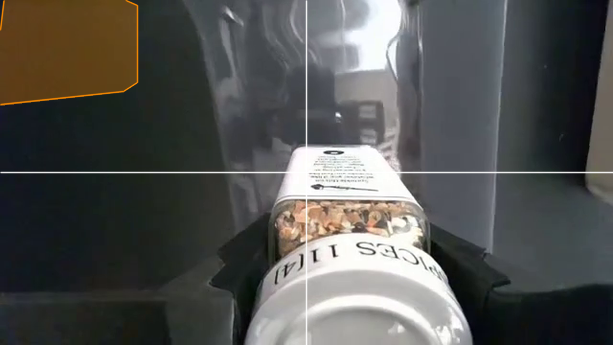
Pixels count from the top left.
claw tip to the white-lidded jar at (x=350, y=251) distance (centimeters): 4.5
